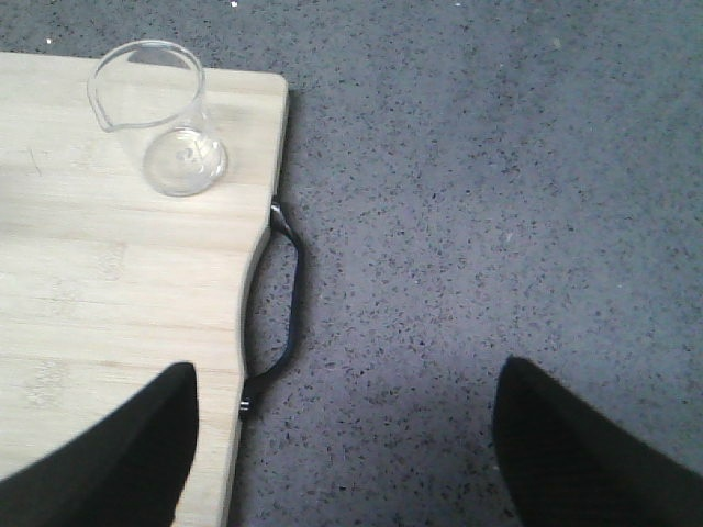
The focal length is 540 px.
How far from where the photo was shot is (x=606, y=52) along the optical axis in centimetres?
36.3

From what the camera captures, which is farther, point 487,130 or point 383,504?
point 487,130

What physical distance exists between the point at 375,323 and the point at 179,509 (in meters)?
0.118

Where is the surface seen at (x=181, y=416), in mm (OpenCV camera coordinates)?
(-33, 31, 102)

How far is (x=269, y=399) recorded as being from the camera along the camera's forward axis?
0.827 ft

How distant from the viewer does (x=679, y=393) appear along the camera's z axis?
0.860 feet

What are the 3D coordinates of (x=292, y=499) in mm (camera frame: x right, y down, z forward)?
(-27, 106, 233)

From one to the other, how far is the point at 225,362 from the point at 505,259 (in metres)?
0.154

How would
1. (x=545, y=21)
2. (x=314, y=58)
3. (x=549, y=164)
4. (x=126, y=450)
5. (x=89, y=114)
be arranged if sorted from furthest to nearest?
(x=545, y=21) > (x=314, y=58) > (x=549, y=164) > (x=89, y=114) > (x=126, y=450)

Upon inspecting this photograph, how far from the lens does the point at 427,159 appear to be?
318mm

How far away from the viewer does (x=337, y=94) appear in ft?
1.105

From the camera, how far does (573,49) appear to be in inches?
14.28

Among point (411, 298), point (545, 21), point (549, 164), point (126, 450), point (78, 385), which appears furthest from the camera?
point (545, 21)

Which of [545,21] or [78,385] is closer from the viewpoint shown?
[78,385]

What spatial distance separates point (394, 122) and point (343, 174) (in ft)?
0.163

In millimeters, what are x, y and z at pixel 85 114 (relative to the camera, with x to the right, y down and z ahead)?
(-149, -76, 299)

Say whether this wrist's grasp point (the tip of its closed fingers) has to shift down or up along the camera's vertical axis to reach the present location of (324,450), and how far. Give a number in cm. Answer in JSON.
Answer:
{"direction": "down", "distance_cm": 5.8}

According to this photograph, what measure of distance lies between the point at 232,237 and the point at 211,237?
1.0cm

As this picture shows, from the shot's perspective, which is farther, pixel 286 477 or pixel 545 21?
pixel 545 21

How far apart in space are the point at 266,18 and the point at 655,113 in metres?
0.259

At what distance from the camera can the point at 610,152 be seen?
326mm

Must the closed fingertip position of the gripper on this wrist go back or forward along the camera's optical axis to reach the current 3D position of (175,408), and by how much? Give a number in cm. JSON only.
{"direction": "back", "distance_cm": 1.9}

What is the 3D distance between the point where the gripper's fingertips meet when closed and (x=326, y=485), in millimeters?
139

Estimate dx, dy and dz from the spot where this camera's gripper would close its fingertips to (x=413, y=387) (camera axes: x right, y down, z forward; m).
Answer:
(0.027, 0.033, 0.140)

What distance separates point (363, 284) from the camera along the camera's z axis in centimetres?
28.0

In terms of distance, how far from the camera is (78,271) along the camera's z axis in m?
0.258

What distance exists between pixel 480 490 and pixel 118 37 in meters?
0.338
